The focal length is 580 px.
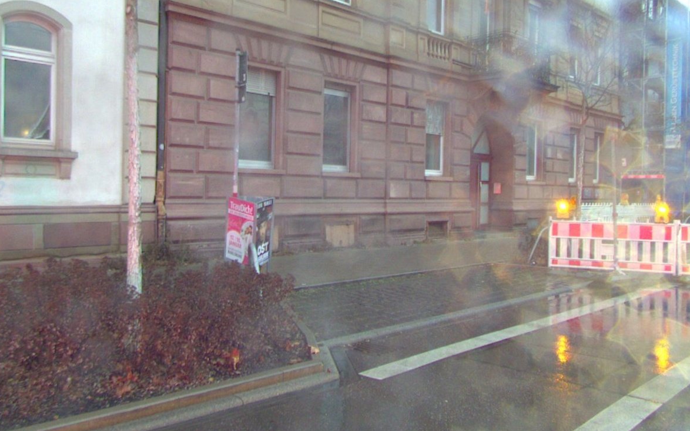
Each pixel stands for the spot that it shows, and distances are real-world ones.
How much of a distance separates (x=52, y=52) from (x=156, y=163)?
2345mm

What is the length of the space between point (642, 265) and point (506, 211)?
277 inches

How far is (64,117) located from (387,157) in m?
7.68

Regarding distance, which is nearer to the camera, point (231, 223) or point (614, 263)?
point (231, 223)

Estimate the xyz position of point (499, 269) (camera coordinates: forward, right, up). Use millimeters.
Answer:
(11622, 2885, -978)

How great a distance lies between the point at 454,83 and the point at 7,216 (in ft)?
38.1

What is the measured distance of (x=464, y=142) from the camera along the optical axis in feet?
53.6

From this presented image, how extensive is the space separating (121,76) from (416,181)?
26.2 feet

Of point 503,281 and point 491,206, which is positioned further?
point 491,206

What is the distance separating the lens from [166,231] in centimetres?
975

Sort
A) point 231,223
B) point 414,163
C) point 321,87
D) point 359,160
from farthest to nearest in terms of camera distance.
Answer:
1. point 414,163
2. point 359,160
3. point 321,87
4. point 231,223

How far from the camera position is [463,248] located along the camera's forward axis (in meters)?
13.9

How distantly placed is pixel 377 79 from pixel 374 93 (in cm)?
38

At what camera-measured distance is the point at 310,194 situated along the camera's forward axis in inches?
485

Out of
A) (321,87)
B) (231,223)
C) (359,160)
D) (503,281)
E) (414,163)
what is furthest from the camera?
(414,163)

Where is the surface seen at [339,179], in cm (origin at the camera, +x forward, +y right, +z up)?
(1294, -14, 77)

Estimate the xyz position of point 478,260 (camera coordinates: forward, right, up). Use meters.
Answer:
(12.18, 2.63, -0.85)

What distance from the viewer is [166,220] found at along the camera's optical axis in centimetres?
976

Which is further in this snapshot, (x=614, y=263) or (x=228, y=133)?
(x=614, y=263)

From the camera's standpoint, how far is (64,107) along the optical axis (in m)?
8.50

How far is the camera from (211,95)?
10355mm

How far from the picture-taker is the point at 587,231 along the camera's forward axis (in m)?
12.1

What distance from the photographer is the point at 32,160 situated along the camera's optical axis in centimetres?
820
